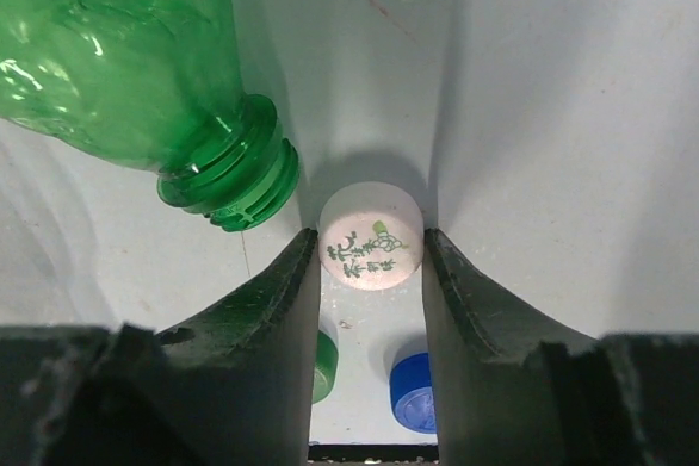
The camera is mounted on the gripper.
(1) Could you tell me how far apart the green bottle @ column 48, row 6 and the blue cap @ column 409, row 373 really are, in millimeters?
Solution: About 149 mm, straight-line.
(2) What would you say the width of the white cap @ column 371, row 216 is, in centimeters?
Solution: 3 cm
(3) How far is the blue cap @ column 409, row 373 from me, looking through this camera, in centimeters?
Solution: Somewhere near 17 cm.
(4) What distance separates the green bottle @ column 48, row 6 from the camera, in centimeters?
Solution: Depth: 7 cm.
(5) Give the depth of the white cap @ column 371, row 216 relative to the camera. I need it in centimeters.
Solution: Close to 13 cm.
